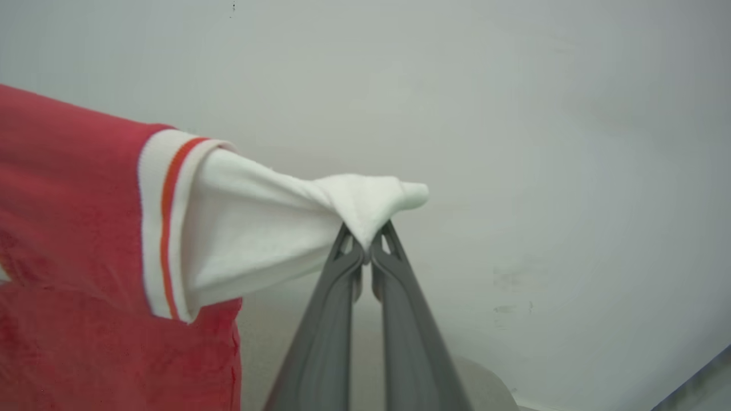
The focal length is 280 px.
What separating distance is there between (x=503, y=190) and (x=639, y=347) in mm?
492

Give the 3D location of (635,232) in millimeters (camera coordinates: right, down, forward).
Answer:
(528, 56, 518)

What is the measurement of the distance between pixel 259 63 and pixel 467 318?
27.58 inches

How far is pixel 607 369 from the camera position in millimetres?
661

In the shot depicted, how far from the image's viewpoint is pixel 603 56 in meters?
0.417

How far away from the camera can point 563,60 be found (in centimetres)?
43.0

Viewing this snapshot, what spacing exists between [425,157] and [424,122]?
0.065 metres

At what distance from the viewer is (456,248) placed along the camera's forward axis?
586 mm

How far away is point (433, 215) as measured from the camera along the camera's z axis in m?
0.564

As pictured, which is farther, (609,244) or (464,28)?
(609,244)

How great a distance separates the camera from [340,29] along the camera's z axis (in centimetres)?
46.0

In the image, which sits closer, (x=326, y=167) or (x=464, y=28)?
(x=464, y=28)

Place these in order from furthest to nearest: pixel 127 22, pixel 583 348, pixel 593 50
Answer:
1. pixel 583 348
2. pixel 127 22
3. pixel 593 50

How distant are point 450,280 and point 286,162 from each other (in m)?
0.435

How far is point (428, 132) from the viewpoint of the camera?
503 mm

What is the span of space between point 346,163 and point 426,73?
21.3 centimetres

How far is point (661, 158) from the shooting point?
0.437m

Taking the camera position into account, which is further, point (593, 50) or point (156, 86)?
point (156, 86)

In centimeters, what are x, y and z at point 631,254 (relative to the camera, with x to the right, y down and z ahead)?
(53.9, 10.2, 53.6)

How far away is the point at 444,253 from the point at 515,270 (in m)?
0.156

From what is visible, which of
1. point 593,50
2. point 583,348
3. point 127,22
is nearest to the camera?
point 593,50

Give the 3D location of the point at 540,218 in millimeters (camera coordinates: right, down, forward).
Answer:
(343, 29, 534)

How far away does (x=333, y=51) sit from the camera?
474 mm
